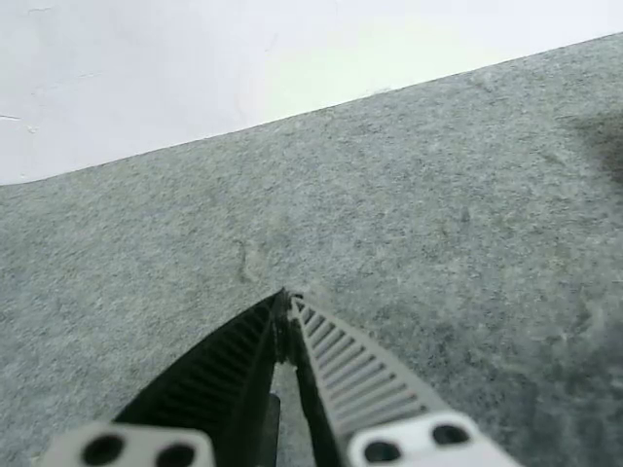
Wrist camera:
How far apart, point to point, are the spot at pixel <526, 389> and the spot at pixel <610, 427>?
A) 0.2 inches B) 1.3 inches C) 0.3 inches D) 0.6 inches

B)

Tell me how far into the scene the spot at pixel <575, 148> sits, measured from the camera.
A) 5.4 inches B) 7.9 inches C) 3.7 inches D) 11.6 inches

D)

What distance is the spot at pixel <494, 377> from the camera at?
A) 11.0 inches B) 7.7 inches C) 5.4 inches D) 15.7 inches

B)

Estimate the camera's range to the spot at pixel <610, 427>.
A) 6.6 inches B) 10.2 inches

A)

